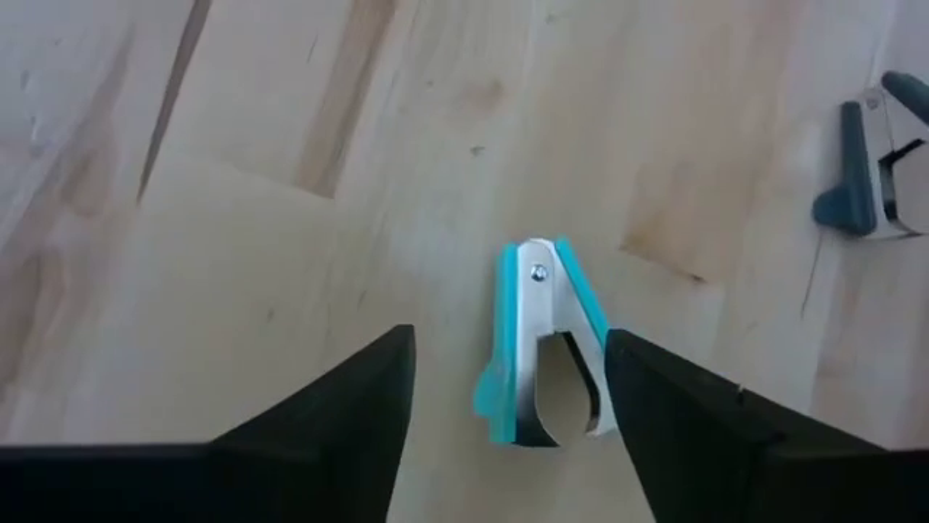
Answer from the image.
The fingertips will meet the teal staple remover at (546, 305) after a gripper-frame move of 1.0 centimetres to the right, 0.5 centimetres up and 1.2 centimetres forward.
